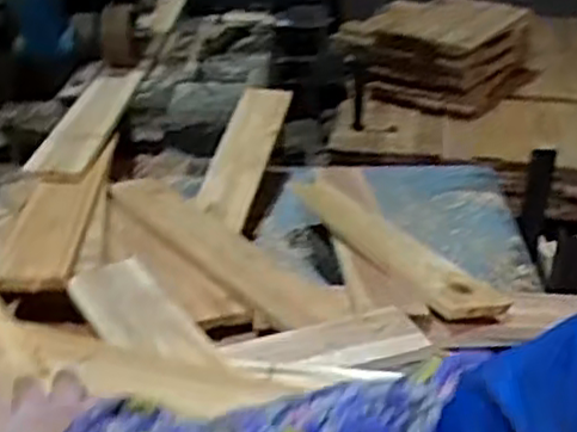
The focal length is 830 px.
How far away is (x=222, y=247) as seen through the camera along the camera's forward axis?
102.1cm

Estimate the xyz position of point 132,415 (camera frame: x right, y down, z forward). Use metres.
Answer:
(-0.099, 0.127, 0.520)

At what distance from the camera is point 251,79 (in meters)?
1.537

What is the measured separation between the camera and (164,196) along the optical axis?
115.2cm

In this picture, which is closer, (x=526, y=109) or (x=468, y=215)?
(x=468, y=215)

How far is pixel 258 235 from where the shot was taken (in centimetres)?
120.8

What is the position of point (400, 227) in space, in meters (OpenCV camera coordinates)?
(0.154, 0.016, 1.146)

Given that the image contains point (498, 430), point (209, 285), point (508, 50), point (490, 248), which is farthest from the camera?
point (508, 50)

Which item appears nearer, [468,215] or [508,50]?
[468,215]

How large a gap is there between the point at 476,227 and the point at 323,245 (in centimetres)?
21.7

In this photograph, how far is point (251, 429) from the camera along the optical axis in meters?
0.421

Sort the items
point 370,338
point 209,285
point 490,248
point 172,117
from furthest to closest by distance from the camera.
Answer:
1. point 172,117
2. point 490,248
3. point 209,285
4. point 370,338

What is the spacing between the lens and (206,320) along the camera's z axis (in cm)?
89.8

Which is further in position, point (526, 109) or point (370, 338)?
point (526, 109)

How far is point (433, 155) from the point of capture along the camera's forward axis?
225.1cm

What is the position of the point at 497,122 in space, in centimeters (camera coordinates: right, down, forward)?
(60.6, -27.2, 242.9)

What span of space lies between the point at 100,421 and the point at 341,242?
2.088 ft

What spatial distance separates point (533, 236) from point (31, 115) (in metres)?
0.853

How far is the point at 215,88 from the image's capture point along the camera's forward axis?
1.429 meters

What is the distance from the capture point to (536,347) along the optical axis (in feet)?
1.068

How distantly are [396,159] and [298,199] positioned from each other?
3.398ft

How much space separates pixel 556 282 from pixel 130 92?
841 mm

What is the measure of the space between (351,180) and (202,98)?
30.1 cm
